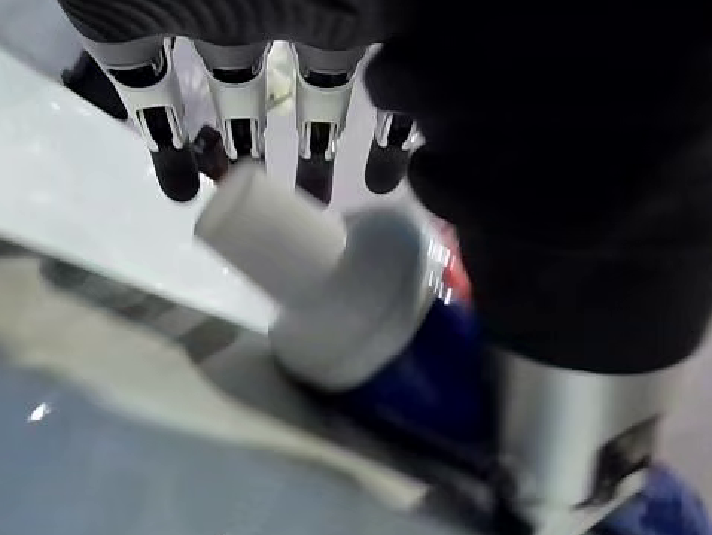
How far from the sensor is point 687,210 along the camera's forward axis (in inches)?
3.02

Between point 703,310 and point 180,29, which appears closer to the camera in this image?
point 180,29

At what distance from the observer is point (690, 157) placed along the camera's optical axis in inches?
2.65

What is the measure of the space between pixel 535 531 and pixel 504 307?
0.420ft

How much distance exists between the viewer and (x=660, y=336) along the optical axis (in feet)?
0.465

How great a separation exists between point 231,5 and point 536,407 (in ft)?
0.551

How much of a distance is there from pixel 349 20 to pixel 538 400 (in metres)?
0.154

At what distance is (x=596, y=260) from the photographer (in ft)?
0.417

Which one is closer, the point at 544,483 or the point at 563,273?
the point at 563,273

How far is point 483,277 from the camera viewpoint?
0.496 ft

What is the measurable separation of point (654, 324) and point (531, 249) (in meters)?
0.044

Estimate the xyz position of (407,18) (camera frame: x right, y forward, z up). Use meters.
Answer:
(0.007, 0.063, 0.036)

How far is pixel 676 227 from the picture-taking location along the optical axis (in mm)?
75

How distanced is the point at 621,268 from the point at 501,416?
0.303 feet

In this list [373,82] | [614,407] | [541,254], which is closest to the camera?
[373,82]

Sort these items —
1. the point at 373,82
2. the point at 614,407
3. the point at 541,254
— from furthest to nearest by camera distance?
the point at 614,407 > the point at 541,254 > the point at 373,82

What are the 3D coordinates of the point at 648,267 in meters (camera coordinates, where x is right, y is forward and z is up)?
(0.058, 0.093, 0.000)

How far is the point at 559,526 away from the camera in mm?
209

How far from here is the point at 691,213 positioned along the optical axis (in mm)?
79

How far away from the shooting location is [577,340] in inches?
5.88

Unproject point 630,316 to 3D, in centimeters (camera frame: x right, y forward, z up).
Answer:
(8.2, 13.8, -1.5)

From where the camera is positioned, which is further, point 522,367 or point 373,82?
point 522,367

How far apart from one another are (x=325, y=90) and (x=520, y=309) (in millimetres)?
111
